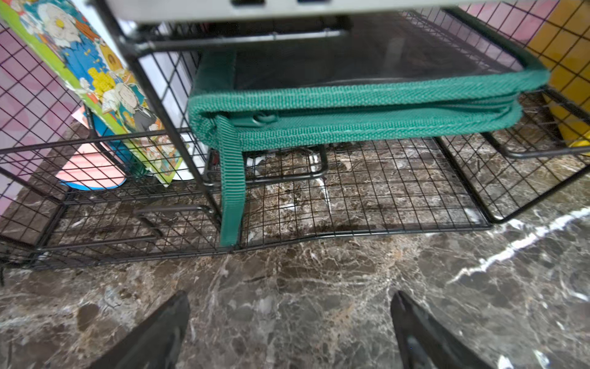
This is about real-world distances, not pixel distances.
spatial distance point [172, 164] to point [131, 161]: 1.4 inches
point [172, 164] depth from viewpoint: 7.7 inches
camera-to-point [289, 228] distance: 7.3 inches
point [64, 174] distance from lens: 8.1 inches
point [131, 161] camera depth: 7.5 inches
depth difference (point [271, 196] farther than point [223, 273]): 1.5 inches
measured depth of point [171, 233]: 7.4 inches
distance from point [64, 174] to point [289, 228]: 9.1 inches
